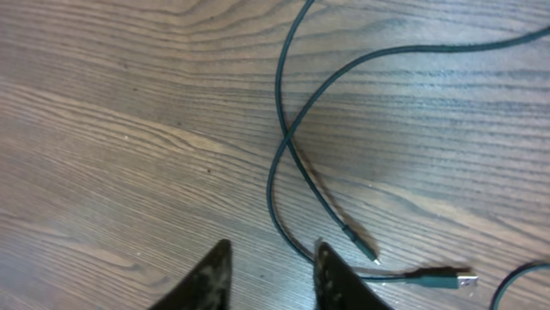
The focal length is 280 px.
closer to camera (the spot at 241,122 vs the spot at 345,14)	The spot at 345,14.
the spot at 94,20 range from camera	259 mm.
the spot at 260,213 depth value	253 mm.
